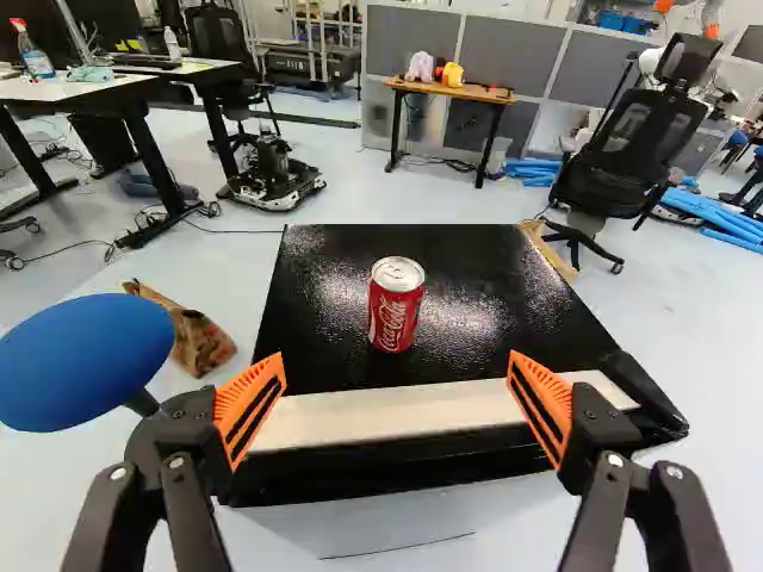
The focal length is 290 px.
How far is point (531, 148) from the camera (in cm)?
283.9
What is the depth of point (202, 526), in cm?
8.5
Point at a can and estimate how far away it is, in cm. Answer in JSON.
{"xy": [384, 319], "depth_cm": 30.0}
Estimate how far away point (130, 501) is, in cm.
9.9
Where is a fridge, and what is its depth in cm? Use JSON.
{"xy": [322, 346], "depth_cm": 34.3}
